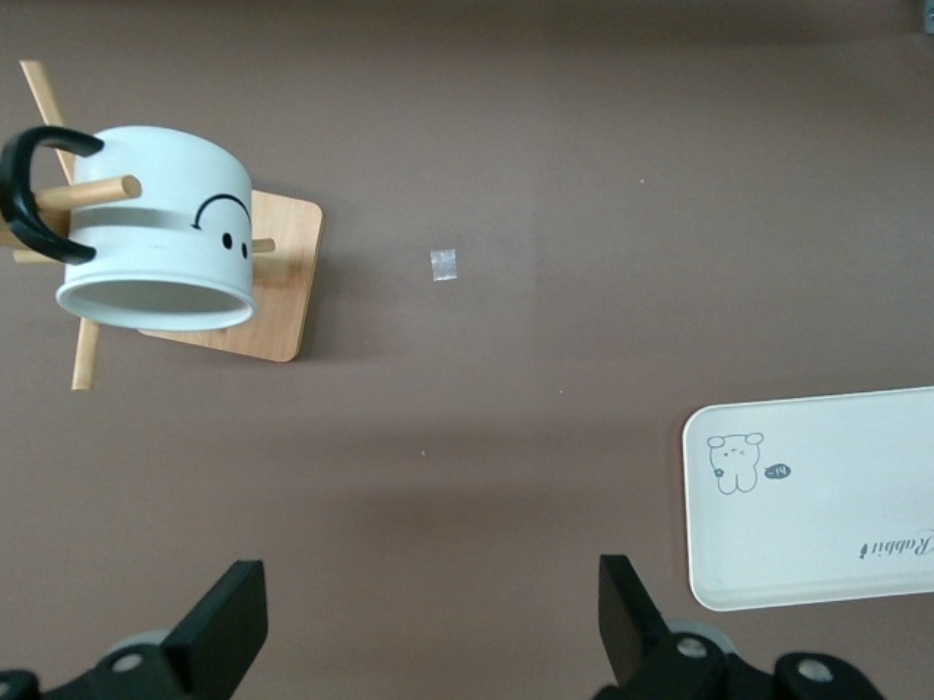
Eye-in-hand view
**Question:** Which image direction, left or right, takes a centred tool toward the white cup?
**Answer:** left

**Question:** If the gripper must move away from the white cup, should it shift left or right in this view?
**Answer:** right

